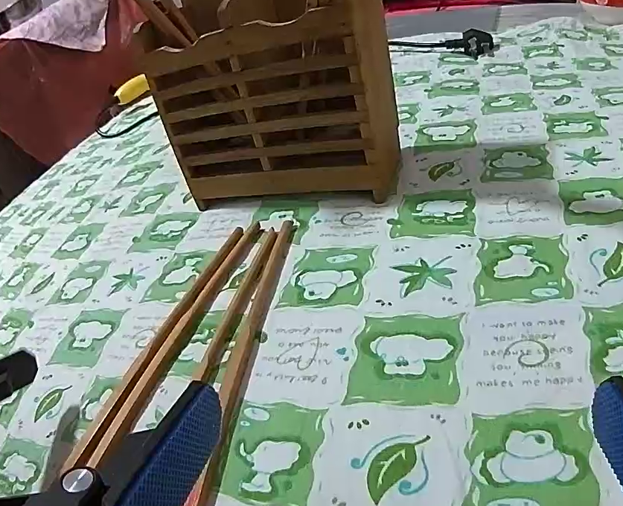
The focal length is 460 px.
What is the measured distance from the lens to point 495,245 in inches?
8.12

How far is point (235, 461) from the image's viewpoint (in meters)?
0.161

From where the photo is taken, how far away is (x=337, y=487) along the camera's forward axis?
0.141m

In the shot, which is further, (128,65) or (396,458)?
(128,65)

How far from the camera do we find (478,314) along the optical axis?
17.8 centimetres

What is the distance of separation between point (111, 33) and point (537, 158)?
1941 millimetres

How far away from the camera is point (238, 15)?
0.234 metres

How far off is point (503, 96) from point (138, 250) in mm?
303

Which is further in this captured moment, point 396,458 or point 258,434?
point 258,434

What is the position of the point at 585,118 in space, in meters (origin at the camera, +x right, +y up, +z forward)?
(0.191, 0.098, 0.274)

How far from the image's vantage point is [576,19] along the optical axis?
456mm

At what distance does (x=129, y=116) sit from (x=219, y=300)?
52.4cm

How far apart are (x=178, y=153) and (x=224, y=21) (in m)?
0.101

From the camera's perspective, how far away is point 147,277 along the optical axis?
0.276 meters

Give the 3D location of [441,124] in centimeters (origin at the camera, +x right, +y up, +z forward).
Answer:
(9.3, 9.6, 32.0)

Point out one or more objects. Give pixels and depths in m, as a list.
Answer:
- green-and-white tablecloth (526,352): 0.156 m

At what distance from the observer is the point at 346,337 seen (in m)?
0.193

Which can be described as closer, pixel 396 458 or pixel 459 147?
pixel 396 458
